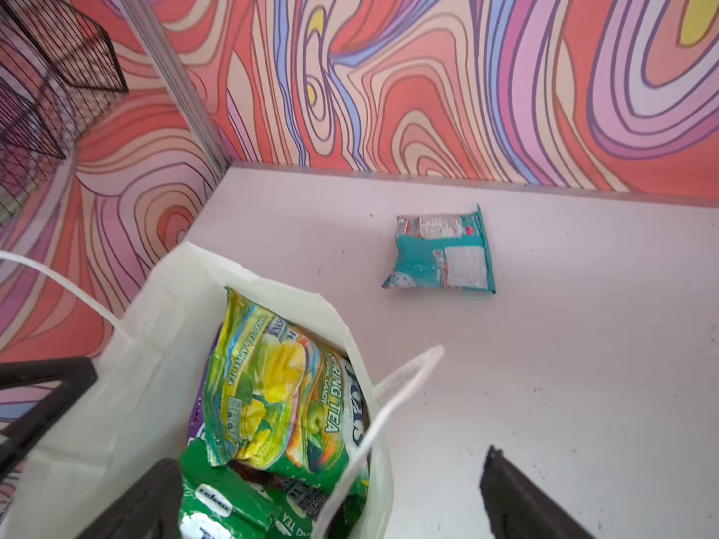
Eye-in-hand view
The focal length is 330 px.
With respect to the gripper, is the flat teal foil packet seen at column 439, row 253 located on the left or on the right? The answer is right.
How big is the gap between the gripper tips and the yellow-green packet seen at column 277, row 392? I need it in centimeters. Around 15.5 cm, I'd say.
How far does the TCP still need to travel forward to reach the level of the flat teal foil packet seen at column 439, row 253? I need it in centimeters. The flat teal foil packet seen at column 439, row 253 is 37.5 cm ahead.
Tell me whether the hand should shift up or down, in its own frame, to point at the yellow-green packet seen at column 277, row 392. In the tool frame, the vertical direction toward the yellow-green packet seen at column 277, row 392 is down.
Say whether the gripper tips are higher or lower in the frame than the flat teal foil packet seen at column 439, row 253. The gripper tips are lower in the frame.
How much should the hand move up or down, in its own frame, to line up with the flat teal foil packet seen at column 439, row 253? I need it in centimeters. The up/down offset of the flat teal foil packet seen at column 439, row 253 from the tool axis, in the gripper frame, is 8.2 cm down.
